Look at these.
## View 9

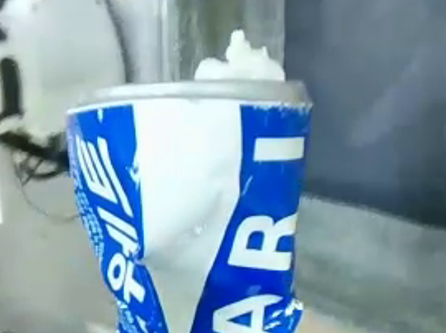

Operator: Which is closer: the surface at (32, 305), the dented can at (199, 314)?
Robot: The dented can at (199, 314)
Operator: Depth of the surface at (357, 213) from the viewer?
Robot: 38.3 centimeters
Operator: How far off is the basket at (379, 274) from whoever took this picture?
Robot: 37.1 centimeters
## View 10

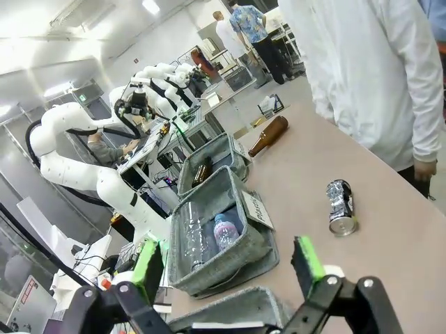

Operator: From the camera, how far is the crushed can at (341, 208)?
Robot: 42.8 centimeters
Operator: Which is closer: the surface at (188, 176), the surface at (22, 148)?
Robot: The surface at (188, 176)
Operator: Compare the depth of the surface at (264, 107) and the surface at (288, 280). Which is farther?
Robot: The surface at (264, 107)
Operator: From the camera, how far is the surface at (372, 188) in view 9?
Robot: 37.4 centimeters
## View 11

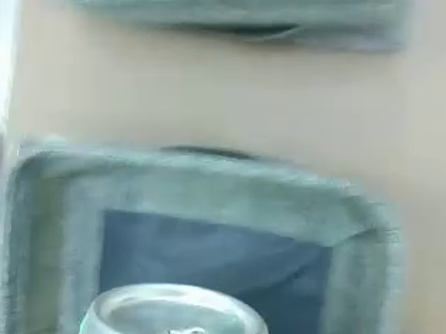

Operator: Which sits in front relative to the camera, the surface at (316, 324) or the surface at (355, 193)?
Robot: The surface at (355, 193)
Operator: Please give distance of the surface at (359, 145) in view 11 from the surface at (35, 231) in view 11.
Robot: 21.8 centimeters
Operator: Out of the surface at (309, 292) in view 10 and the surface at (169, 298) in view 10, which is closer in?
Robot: The surface at (309, 292) in view 10
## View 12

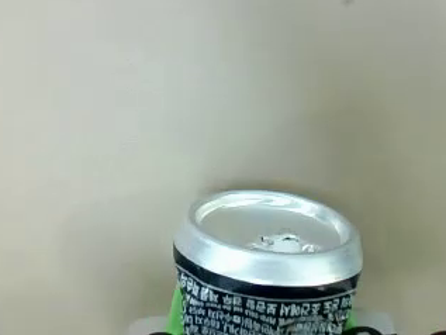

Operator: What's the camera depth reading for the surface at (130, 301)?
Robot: 18.2 centimeters
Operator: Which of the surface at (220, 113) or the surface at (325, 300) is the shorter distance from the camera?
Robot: The surface at (325, 300)
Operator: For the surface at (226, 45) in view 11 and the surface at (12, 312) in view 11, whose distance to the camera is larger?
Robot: The surface at (226, 45) in view 11
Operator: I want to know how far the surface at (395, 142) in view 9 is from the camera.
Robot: 35.8 centimeters
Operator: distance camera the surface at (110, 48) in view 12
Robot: 16.2 centimeters
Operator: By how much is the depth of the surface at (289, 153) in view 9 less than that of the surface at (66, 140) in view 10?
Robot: 310.3 centimeters
